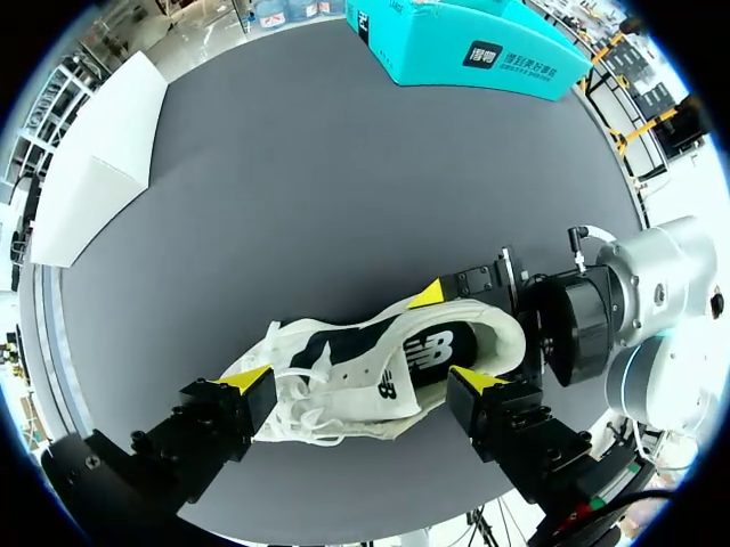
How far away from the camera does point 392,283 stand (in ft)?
0.817

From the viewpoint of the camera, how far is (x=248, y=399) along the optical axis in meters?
0.078

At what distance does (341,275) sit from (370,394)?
0.134m

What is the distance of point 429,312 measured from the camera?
0.574 ft

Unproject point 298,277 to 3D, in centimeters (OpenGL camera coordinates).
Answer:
(-6.7, 0.2, -24.6)

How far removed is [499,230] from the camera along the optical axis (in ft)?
0.844

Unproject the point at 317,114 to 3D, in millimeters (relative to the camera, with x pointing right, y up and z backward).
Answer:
(-59, 216, -257)

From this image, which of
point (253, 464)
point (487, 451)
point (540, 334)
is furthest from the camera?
point (253, 464)

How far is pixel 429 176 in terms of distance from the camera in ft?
0.844

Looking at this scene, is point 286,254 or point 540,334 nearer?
point 540,334

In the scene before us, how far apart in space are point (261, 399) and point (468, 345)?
18.1 cm

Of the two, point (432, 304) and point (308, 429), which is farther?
point (432, 304)

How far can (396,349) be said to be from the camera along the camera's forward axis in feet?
0.498

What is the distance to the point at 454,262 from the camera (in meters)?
0.253

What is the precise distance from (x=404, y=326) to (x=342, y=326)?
79mm

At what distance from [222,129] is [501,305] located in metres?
0.403

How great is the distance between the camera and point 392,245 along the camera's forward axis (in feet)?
0.824

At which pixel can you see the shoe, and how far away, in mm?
(365, 359), 156 mm
